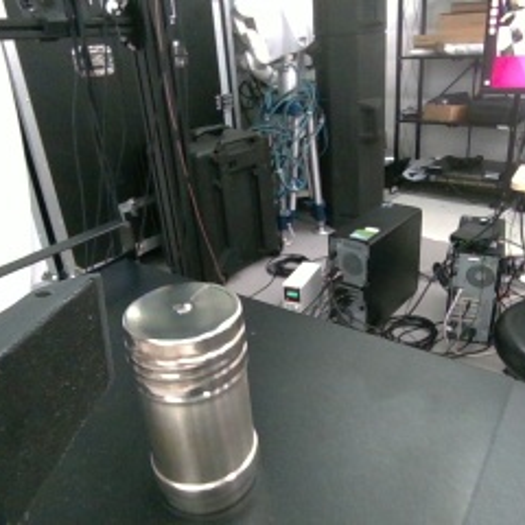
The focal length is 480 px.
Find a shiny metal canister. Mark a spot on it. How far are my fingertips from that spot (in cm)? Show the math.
Where the fingertips would meet: at (332, 288), depth: about 11.2 cm
Shiny metal canister: at (184, 322), depth: about 15.6 cm
Forward = object depth - fingertip depth = 15.6 - 11.2 = 4.4 cm
Right of the fingertips: about -4.5 cm
Down from the fingertips: about 1.4 cm
Distance = sqrt(forward^2 + right^2 + down^2) = sqrt(4.4^2 + (-4.5)^2 + 1.4^2) = 6.4 cm
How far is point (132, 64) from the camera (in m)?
1.876
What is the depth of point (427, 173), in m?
2.936
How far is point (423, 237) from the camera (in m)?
2.404
